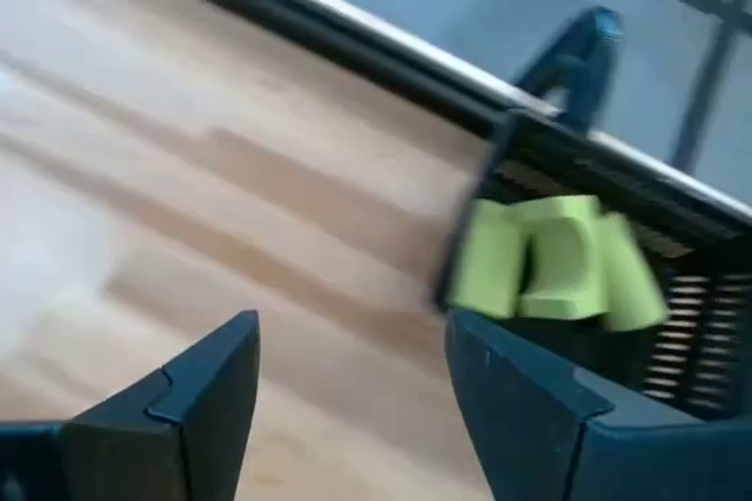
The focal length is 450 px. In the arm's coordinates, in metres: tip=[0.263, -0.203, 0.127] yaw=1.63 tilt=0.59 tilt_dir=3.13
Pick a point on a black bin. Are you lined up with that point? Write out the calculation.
Black bin: pixel (692, 323)
Spot straight below the gripper: (322, 344)
Error right in the picture ≈ 0.207 m
Error up in the picture ≈ 0.012 m
Picture right, in the arm's axes = (cos(yaw), sin(yaw)) = (cos(1.63), sin(1.63)) = (-0.059, 0.998)
Picture up, in the arm's axes = (-sin(yaw), cos(yaw)) = (-0.998, -0.059)
Move = error right × picture right + error up × picture up = 0.207 × (-0.059, 0.998) + 0.012 × (-0.998, -0.059) = (-0.024, 0.206) m
Target = tip + move = (0.263, -0.203) + (-0.024, 0.206) = (0.239, 0.003) m
Distance to move = √((-0.024)² + 0.206²) = 0.207 m
Lined up (within 0.02 m)? 0.207 ≥ 0.02, so no
